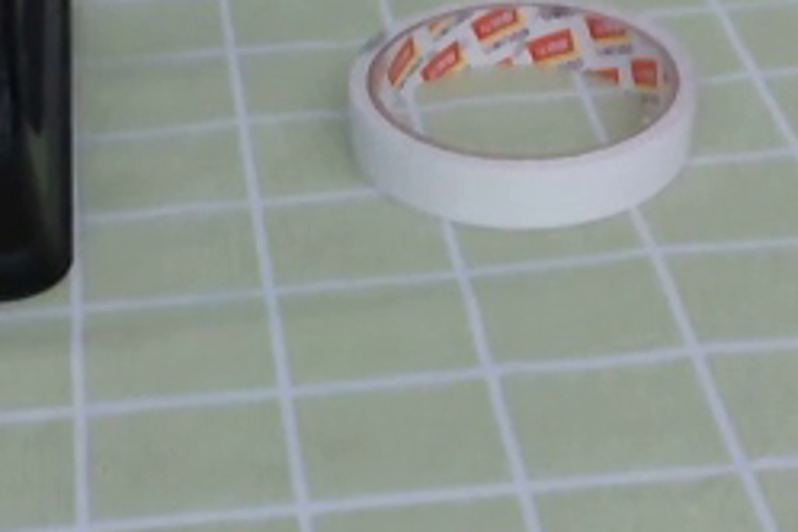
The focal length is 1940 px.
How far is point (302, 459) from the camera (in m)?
0.438
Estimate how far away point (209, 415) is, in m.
0.450
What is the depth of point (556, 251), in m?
0.493
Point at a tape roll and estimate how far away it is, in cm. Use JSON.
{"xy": [507, 30], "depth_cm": 55.6}
